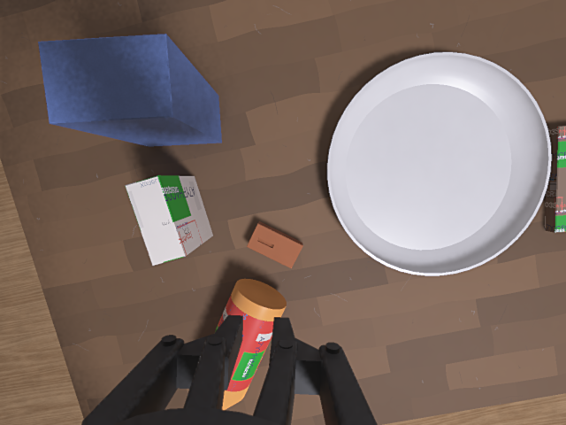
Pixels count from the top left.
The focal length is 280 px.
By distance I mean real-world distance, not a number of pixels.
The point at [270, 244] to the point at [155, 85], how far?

8.2 inches

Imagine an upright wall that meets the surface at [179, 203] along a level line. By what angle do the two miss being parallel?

0°

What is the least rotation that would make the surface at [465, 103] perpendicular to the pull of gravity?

0°

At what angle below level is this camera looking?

83°

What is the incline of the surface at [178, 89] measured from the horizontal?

90°

